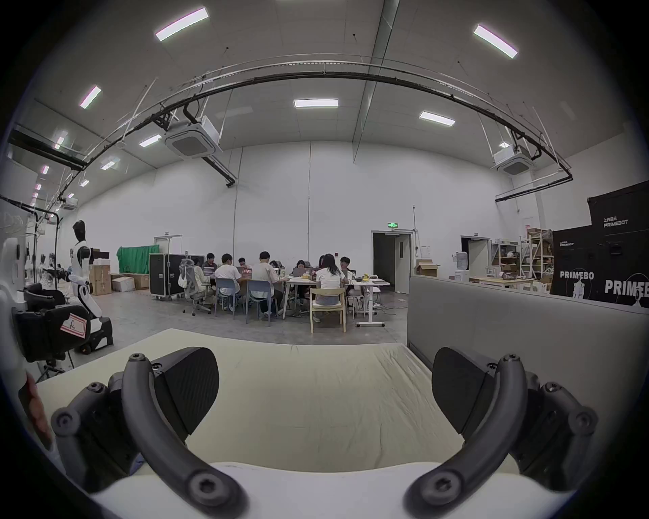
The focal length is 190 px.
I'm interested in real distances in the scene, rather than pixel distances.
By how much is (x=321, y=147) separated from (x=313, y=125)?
0.978 meters

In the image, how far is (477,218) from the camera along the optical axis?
6.265 m

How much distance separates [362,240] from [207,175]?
247.35 inches

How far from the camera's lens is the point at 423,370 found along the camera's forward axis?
852mm

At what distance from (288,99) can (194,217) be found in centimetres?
519.1

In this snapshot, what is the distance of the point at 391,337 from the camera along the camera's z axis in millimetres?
2563

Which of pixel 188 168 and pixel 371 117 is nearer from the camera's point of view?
pixel 371 117

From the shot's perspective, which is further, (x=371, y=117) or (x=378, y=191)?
(x=378, y=191)

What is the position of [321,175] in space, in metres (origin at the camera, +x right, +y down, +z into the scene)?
(-0.106, -2.880, 6.134)

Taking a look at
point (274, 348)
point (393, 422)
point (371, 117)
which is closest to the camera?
point (393, 422)

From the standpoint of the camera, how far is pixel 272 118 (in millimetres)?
4741

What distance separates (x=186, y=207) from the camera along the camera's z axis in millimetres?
6014

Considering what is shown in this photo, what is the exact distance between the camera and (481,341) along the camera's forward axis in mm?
516

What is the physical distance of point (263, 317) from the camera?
11.880ft

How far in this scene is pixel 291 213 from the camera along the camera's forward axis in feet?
19.971

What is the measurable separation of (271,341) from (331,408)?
6.698 ft

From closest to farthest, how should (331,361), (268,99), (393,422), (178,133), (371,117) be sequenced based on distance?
(393,422), (331,361), (178,133), (268,99), (371,117)

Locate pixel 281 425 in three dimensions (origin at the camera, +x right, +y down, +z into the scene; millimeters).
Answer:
(-156, 605, 523)

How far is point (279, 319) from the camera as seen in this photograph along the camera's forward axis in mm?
3539

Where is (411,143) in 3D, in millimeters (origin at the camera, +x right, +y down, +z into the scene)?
(3275, -4368, 5880)

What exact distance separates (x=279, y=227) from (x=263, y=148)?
3.135 meters

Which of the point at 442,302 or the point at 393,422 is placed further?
the point at 442,302

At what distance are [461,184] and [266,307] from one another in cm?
832.7
